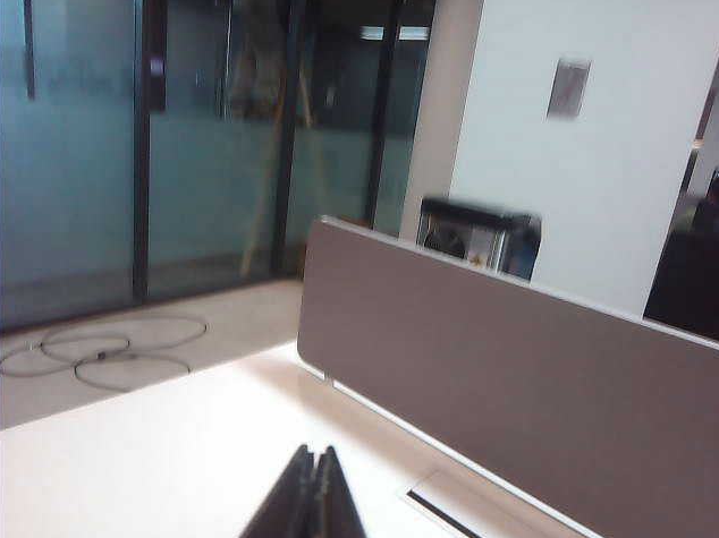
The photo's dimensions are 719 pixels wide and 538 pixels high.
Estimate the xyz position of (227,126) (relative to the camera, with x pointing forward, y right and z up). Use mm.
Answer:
(3310, -843, 913)

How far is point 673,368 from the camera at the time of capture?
653 mm

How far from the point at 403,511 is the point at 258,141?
3091 mm

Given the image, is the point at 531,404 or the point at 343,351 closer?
the point at 531,404

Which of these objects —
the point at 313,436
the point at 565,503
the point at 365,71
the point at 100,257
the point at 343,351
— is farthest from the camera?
the point at 365,71

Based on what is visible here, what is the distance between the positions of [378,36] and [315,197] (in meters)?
1.360

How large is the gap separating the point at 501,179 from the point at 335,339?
1758mm

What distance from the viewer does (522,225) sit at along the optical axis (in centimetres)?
129.9

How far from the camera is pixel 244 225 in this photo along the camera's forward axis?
3.577 metres

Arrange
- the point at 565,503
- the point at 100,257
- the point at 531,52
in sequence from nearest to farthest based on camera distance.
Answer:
the point at 565,503 → the point at 531,52 → the point at 100,257

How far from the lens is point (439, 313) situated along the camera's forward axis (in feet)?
2.895

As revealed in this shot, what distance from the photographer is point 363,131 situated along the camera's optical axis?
4.207m

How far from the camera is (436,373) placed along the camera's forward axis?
35.71 inches

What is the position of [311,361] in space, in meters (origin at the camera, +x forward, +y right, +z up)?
(1.142, -0.107, -0.206)

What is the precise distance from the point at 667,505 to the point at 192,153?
9.967ft

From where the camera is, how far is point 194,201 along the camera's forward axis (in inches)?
127.52

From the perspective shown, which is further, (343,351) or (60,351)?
(60,351)

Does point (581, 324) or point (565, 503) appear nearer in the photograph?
point (581, 324)

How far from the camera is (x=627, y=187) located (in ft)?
7.494

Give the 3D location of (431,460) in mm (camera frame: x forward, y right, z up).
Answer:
(904, 126, -335)

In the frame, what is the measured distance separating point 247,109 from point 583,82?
2.070 metres

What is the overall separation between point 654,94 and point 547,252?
808 mm

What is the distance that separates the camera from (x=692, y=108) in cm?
210.8
